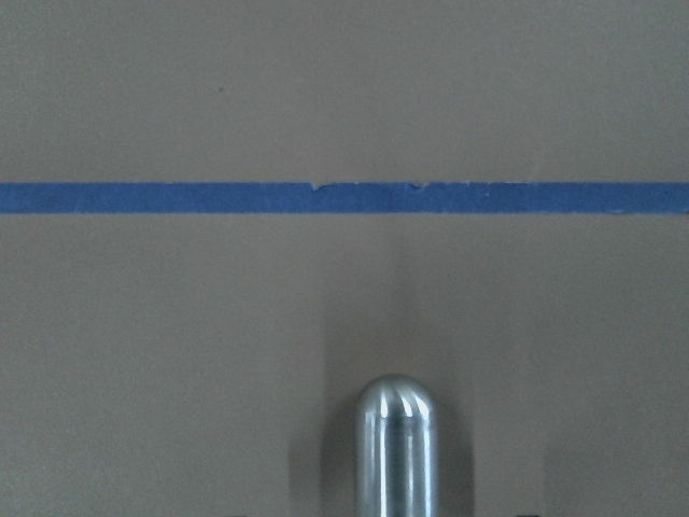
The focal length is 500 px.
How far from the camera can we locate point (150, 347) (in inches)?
6.28

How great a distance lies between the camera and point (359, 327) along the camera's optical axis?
6.25 inches

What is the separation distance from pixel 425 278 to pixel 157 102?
0.330 feet

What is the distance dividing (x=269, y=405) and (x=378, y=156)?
0.086 meters

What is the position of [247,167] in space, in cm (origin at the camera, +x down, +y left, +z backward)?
(-3.0, 3.1, -15.7)

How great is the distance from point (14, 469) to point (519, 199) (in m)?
0.184

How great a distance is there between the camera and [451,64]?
0.156 meters

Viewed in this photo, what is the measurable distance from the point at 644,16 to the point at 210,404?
0.600ft

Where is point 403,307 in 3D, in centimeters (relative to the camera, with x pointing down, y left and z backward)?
(1.5, -1.8, -15.8)

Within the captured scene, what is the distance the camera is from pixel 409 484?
14.4cm

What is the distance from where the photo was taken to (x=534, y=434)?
15.9 centimetres

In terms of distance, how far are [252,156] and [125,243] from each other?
0.160 ft

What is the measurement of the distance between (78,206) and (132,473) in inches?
3.43

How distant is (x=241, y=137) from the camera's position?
0.515ft

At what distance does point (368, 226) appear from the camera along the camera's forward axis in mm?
158

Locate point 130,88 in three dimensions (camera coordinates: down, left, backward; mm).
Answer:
(-54, 67, -157)

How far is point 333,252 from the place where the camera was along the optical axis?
0.158m

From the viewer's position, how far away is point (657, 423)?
0.159 meters
